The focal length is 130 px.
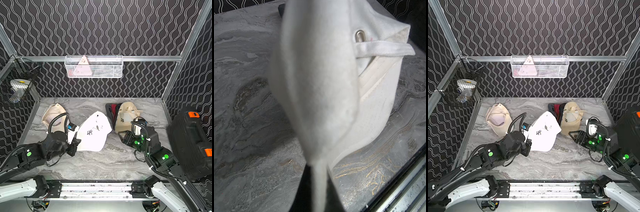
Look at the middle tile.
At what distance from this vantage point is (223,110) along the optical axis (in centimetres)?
32.2

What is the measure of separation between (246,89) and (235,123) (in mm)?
89

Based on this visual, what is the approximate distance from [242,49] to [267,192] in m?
0.379

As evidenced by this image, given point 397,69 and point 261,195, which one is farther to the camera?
point 261,195

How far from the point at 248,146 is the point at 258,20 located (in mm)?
406

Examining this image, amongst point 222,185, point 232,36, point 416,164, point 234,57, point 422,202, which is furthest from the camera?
point 232,36

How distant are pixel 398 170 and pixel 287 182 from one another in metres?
0.275

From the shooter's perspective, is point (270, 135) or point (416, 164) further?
point (416, 164)

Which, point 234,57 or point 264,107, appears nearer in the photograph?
point 264,107

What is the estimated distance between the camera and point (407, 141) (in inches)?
14.54

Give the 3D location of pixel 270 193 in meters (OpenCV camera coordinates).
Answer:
(-0.104, 0.172, 0.281)

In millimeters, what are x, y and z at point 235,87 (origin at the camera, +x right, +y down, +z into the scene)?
(-232, -49, 347)

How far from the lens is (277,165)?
300 mm

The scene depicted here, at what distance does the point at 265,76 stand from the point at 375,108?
0.323 metres

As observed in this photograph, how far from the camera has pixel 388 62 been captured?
16.1 centimetres

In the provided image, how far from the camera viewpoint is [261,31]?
428 mm

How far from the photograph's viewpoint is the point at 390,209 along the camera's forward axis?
30.7 centimetres

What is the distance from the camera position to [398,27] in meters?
0.153

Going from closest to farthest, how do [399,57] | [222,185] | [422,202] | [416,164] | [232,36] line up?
[399,57]
[222,185]
[422,202]
[416,164]
[232,36]

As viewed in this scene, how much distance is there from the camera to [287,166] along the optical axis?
0.994ft

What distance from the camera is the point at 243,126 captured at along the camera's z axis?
1.041 feet

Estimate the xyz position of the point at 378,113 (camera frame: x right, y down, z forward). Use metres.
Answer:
(0.072, 0.008, 0.162)

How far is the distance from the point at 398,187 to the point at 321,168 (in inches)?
13.40
